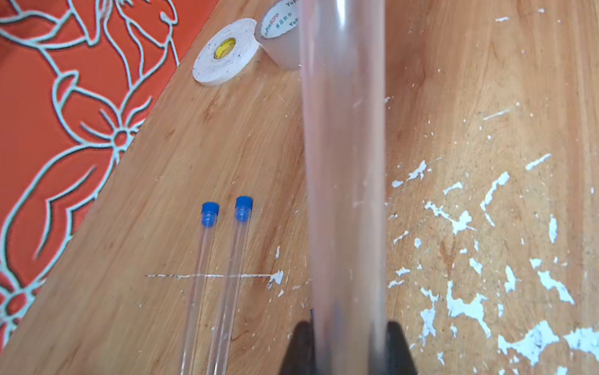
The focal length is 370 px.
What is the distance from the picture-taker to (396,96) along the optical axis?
13.24 inches

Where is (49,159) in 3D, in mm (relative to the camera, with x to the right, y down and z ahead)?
(-333, -42, 564)

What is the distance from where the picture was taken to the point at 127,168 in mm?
568

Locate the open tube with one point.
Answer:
(342, 100)

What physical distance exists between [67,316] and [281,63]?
357 millimetres

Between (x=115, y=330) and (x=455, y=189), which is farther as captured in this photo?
(x=115, y=330)

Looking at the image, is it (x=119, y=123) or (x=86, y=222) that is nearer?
(x=86, y=222)

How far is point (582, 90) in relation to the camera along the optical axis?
0.236 metres

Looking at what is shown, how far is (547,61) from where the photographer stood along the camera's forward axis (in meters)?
0.261

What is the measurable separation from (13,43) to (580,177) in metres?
0.647

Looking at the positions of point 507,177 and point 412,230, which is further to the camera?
point 412,230

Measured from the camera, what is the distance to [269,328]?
1.016ft

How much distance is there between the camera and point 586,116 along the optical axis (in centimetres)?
22.7

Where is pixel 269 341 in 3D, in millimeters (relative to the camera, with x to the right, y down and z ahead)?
(-19, 107, 305)

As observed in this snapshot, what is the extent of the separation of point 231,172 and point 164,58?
1.163 feet

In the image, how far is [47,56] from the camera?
548 millimetres

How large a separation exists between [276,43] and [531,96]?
0.287m

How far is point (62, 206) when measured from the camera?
1.909ft
